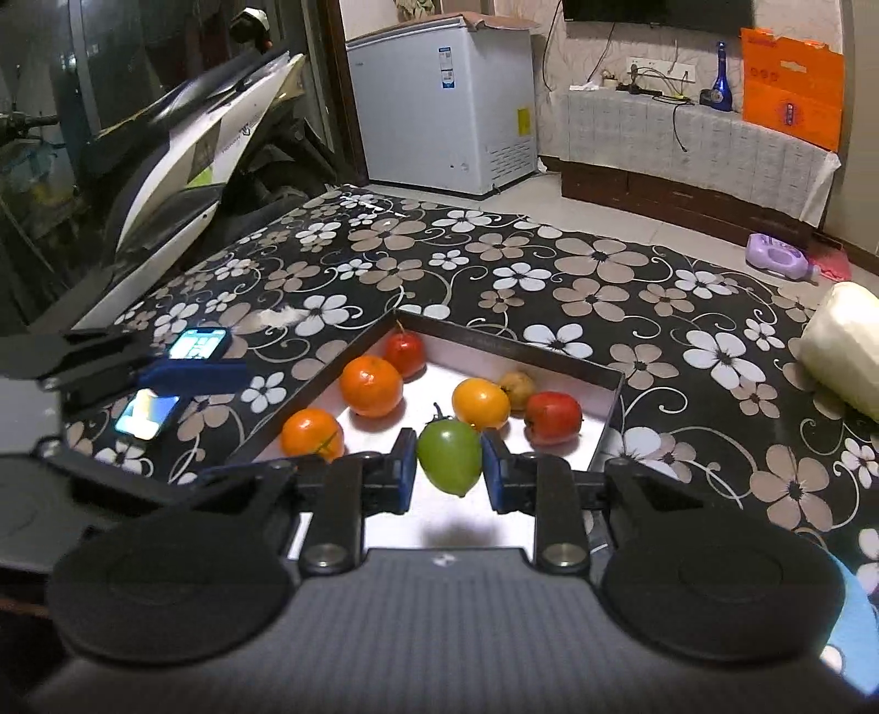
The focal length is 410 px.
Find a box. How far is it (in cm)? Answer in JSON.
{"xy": [438, 519], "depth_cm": 20.9}
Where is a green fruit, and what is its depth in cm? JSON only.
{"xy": [450, 450], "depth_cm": 13.4}
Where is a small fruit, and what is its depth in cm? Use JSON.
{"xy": [480, 402], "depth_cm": 23.7}
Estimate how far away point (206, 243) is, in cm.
98.3
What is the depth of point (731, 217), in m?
1.26
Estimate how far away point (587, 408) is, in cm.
24.6
